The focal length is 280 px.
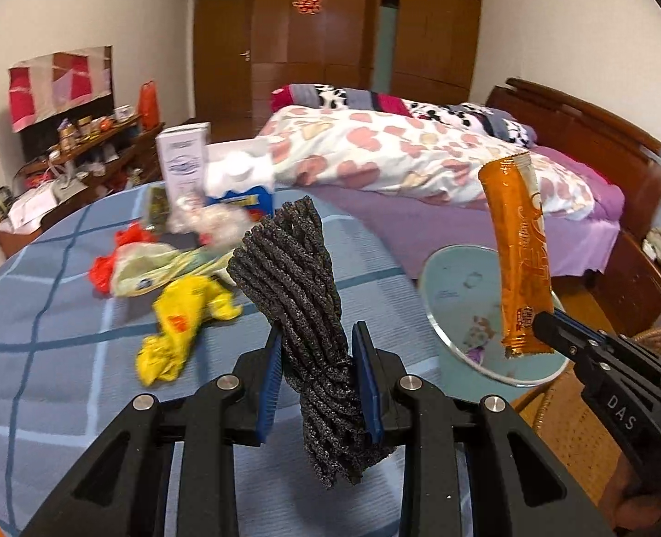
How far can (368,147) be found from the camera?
0.745 m

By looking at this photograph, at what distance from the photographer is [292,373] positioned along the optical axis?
0.115 metres

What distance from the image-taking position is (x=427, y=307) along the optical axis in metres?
0.274

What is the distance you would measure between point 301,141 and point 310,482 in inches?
30.97

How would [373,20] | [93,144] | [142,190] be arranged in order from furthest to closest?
[373,20]
[93,144]
[142,190]

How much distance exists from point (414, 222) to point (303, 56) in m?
2.790

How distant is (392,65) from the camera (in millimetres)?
2633

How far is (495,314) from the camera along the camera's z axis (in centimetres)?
39.7

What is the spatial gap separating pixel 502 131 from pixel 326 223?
5.942ft

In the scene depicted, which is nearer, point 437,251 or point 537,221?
point 537,221

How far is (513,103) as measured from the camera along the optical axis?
1905 millimetres

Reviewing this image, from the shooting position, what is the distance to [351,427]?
95 mm

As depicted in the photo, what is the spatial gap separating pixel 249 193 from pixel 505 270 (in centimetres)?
24.9

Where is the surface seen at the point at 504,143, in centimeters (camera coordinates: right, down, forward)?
(102.7, -71.8, 131.8)

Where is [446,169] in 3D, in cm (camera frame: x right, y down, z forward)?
(34.5, -29.0, 75.6)

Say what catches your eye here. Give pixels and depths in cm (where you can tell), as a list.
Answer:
- red bag (111, 260)
- white box (182, 159): 26.9 cm
- blue checked tablecloth (42, 325)
- pale bag (152, 270): 22.7 cm
- yellow plastic bag (184, 320): 19.6 cm

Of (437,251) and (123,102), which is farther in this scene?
(123,102)

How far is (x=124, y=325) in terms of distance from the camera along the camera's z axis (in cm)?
21.2
